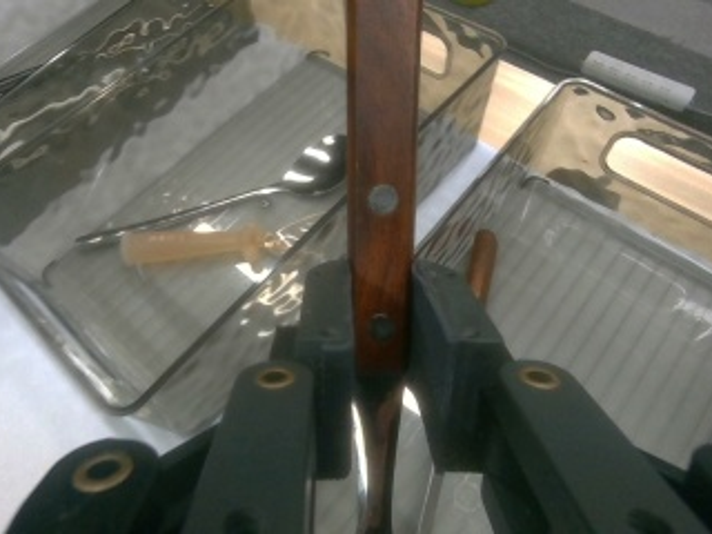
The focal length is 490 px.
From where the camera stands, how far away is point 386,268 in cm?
8.9

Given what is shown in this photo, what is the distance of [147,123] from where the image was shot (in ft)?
0.963

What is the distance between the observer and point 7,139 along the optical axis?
26.8 centimetres

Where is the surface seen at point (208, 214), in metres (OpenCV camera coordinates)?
(-0.094, -0.033, 0.304)

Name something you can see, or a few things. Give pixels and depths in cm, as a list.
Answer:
- fork [381,201]: 8.7 cm

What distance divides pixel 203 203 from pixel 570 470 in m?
0.291

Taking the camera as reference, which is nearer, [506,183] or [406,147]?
[406,147]

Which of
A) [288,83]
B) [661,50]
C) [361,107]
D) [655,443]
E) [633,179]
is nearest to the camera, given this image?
[361,107]

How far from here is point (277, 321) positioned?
234 millimetres

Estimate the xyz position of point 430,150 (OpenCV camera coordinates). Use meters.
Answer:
(0.040, -0.063, 0.261)

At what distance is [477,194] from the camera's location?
22.9 cm

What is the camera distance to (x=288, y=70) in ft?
1.183

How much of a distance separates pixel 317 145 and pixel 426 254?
0.397 feet

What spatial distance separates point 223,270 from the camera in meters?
0.286

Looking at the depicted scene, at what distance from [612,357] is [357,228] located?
22.2 cm

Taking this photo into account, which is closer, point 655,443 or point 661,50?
point 655,443

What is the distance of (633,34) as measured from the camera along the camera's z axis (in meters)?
1.334
